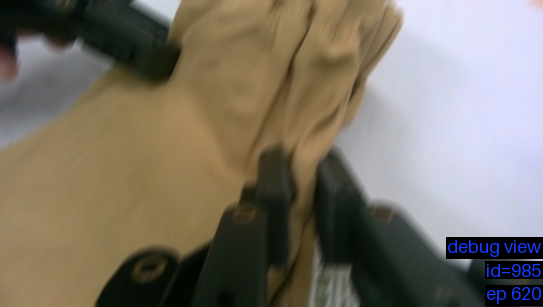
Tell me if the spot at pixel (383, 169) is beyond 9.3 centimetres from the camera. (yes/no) Yes
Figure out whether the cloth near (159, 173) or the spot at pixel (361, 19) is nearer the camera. The spot at pixel (361, 19)
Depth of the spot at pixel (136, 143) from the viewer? Approx. 14.0 centimetres
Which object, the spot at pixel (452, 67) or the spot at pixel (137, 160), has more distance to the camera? The spot at pixel (452, 67)
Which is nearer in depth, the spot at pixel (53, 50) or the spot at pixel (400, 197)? The spot at pixel (400, 197)
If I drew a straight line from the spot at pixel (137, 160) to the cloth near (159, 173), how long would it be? Approx. 1.5 centimetres
